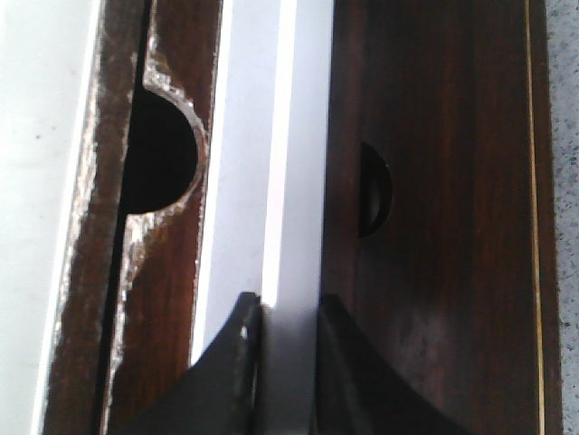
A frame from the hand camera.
Input: Along the viewing direction, how far away is pixel (425, 179)? Reply in plain English.
Output: The estimated depth of pixel (425, 179) from the camera is 188 mm.
Input: Along the viewing direction, how far away is pixel (4, 104)? Reply in plain English.
Output: The estimated depth of pixel (4, 104) from the camera is 134 mm.
Input: Along the viewing direction, how far away is pixel (86, 57)? Reply in plain English.
Output: The estimated depth of pixel (86, 57) from the camera is 146 mm.
Input: Along the viewing direction, how far away is pixel (100, 76)? Reply in plain English.
Output: The estimated depth of pixel (100, 76) from the camera is 139 mm.
